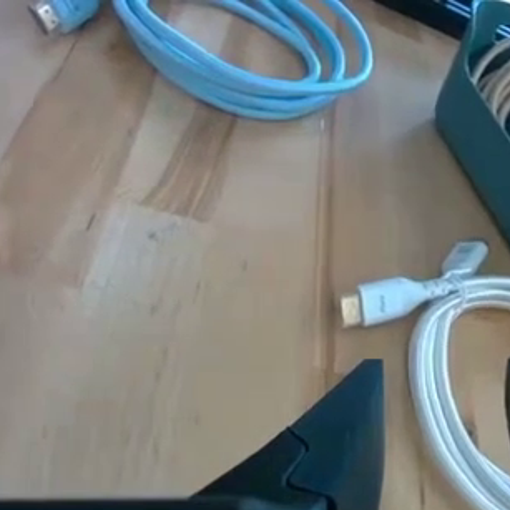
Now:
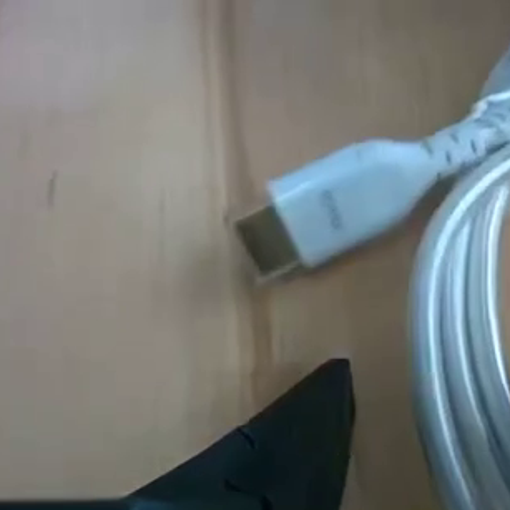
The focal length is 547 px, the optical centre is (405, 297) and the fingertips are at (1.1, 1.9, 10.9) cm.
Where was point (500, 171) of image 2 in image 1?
[453, 303]
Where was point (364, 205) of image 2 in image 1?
[395, 304]
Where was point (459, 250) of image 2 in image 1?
[432, 333]
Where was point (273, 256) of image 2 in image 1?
[352, 318]
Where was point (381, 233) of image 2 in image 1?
[398, 318]
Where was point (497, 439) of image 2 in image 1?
[454, 434]
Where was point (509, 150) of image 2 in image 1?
[457, 294]
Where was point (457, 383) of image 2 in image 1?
[432, 396]
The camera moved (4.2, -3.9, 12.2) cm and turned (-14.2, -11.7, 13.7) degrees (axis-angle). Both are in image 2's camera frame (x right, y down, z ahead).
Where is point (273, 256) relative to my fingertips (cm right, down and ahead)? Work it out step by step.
Match in image 1: (352, 318)
Lens distortion: small
With the camera's turn undone = (352, 318) rotated by (14.2, 11.7, -13.7) degrees = (454, 180)
Disparity in x = 454 - 273 = 181 px
Pixels from centre = 454 - 405 = 49 px
Depth = (focal length * move right - pixels from centre * move ahead) / disparity = (547 * 4.2 - 49 * 12.2) / 181 = (2297.4 - 597.8) / 181 = 1699.6 / 181 = 9.4 cm
Right of the camera = (x - centre x) * depth / focal length = (273 - 405) * 9.4 / 547 = -2.3 cm
Down from the camera = (y - centre y) * depth / focal length = (256 - 297) * 9.4 / 547 = -0.7 cm
From the fingertips = (right, down, depth) - fingertips = (-2.3, -0.7, 9.4) - (1.1, 1.9, 10.9) = (-3.4, -2.6, -1.5) cm
Between the fingers? no
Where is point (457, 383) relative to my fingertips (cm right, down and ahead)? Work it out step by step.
Match in image 1: (432, 396)
Lens distortion: small
With the camera's turn undone = (432, 396) rotated by (14.2, 11.7, -13.7) degrees = (552, 238)
Disparity in y = 238 - 383 = -145 px
Pixels from centre = 238 - 297 = -59 px
Depth = (focal length * move down - pixels from centre * move ahead) / disparity = (547 * (-3.9) - (-59) * 12.2) / (-145) = (-2133.3 - (-719.8)) / (-145) = -1413.5 / (-145) = 9.7 cm
Right of the camera = (x - centre x) * depth / focal length = (457 - 405) * 9.7 / 547 = 0.9 cm
Down from the camera = (y - centre y) * depth / focal length = (383 - 297) * 9.7 / 547 = 1.5 cm
From the fingertips = (right, down, depth) - fingertips = (0.9, 1.5, 9.7) - (1.1, 1.9, 10.9) = (-0.2, -0.4, -1.2) cm
Between the fingers? yes
